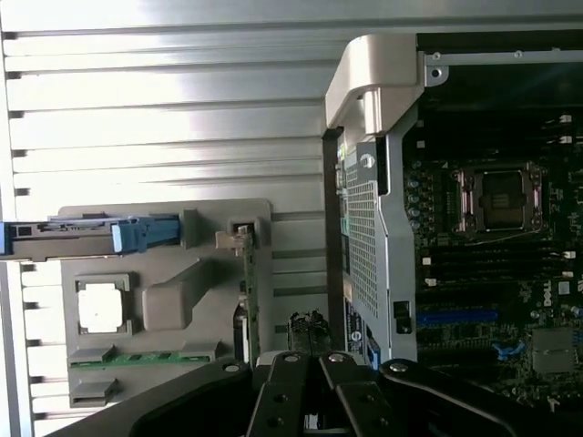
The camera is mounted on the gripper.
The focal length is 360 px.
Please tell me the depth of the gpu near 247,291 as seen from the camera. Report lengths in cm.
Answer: Around 29.5 centimetres
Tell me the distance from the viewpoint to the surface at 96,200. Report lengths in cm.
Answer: Around 37.4 centimetres
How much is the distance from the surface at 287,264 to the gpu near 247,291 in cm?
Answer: Around 9.2 centimetres
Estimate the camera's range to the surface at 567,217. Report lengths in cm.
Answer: Around 36.9 centimetres
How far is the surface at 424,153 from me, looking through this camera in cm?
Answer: Around 35.9 centimetres
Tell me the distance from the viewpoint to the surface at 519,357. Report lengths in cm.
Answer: Around 37.2 centimetres
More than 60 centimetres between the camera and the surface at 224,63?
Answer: No
